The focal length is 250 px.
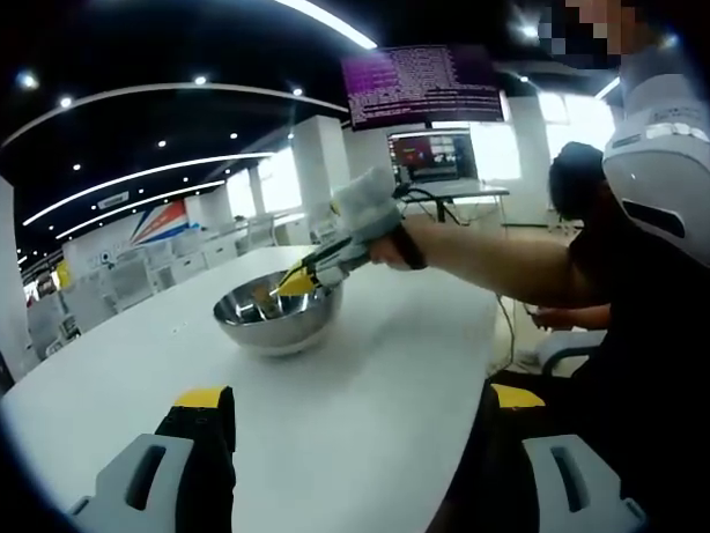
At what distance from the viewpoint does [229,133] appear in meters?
3.708

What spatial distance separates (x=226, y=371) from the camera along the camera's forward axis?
12.04 inches

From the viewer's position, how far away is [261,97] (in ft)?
9.185

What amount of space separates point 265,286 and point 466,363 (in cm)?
33.2

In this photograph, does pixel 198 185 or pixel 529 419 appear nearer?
pixel 529 419

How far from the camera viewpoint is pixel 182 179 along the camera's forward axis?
5.108m

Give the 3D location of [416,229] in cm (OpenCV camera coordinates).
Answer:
(7.6, -4.6, 29.2)

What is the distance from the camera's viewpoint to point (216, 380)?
285mm

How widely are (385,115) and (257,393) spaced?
936mm

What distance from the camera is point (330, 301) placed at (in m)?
0.296

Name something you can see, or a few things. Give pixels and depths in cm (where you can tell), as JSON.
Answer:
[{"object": "bowl", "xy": [275, 320]}, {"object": "purple screen", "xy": [420, 83], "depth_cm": 71.9}]

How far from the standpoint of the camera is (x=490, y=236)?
0.273 metres

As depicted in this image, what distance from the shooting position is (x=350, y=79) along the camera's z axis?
29.49 inches

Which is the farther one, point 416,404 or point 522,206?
point 522,206

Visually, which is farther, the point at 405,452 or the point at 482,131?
the point at 482,131

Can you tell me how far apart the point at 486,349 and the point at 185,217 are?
7.363m

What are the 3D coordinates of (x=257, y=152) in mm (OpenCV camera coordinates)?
(-2261, -2655, 4917)

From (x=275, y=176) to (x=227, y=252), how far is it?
324.1 cm
